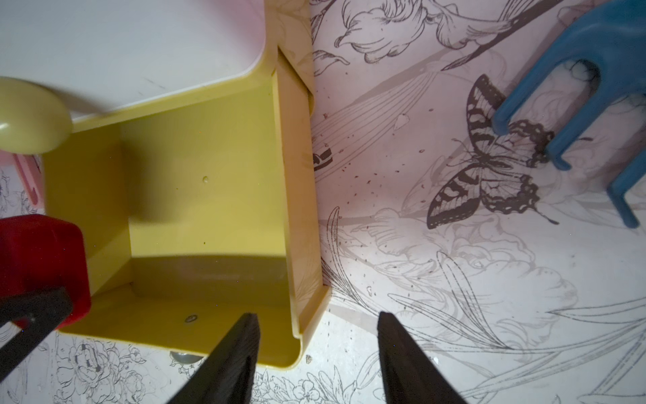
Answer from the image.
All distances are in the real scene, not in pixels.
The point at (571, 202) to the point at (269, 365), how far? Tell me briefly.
Looks like 0.184 meters.
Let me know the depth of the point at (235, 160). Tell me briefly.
Roughly 0.183 meters from the viewpoint.
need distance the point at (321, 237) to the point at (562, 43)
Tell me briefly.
I get 0.172 meters.
